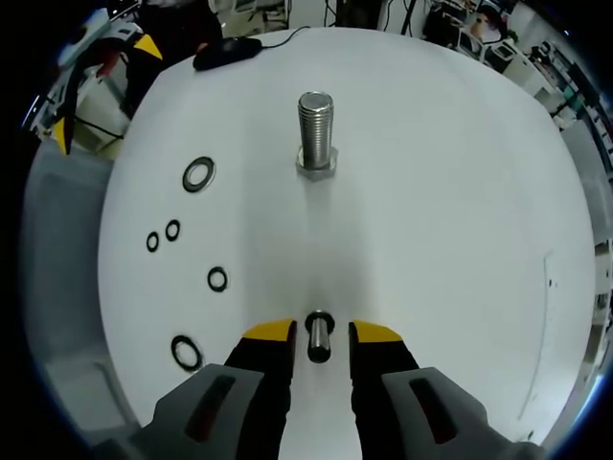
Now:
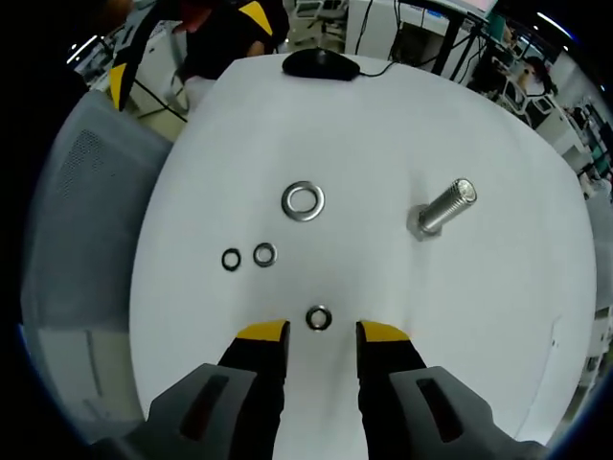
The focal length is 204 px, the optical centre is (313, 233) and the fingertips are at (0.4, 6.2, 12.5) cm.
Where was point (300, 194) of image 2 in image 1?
[196, 171]
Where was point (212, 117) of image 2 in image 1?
[139, 130]
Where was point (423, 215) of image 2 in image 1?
[306, 153]
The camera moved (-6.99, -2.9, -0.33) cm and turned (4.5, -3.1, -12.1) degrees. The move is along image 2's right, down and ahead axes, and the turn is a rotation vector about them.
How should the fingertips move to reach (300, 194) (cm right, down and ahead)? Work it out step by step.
Match in image 1: (196, 171)
Lens distortion: too large to triangulate
Estimated depth ≈ 16.5 cm
Right of the camera ≈ -1.1 cm
Down from the camera ≈ -3.3 cm
Offset = (right, down, depth) - fingertips = (-1.1, -3.3, 16.5) - (0.4, 6.2, 12.5) = (-1.5, -9.5, 4.0) cm
Between the fingers? no
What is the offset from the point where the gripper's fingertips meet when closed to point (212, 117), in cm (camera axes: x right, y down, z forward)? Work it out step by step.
Match in image 1: (139, 130)
Lens distortion: too large to triangulate
Estimated depth ≈ 20.3 cm
Right of the camera ≈ -12.8 cm
Down from the camera ≈ -14.7 cm
Offset = (right, down, depth) - fingertips = (-12.8, -14.7, 20.3) - (0.4, 6.2, 12.5) = (-13.2, -20.9, 7.8) cm
Between the fingers? no
